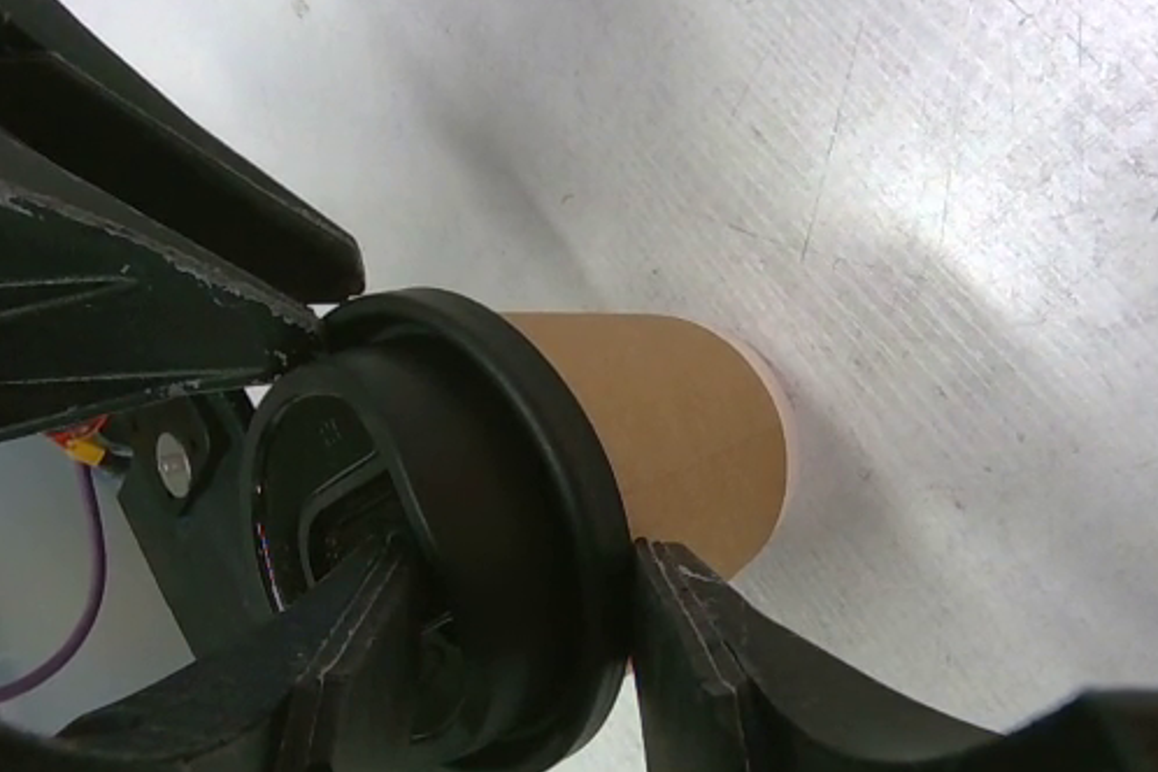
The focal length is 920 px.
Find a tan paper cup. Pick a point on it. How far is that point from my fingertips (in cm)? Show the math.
Where the fingertips would meet: at (516, 526), depth ≈ 14.9 cm
Tan paper cup: at (687, 408), depth ≈ 17.5 cm
Ahead = object depth - fingertip depth = 17.5 - 14.9 = 2.6 cm
Right of the fingertips ≈ 3.2 cm
Down from the fingertips ≈ -1.9 cm
Distance = √(ahead² + right² + down²) = √(2.6² + 3.2² + (-1.9)²) = 4.5 cm
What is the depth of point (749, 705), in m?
0.08
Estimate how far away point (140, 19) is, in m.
0.37
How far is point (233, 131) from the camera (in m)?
0.34
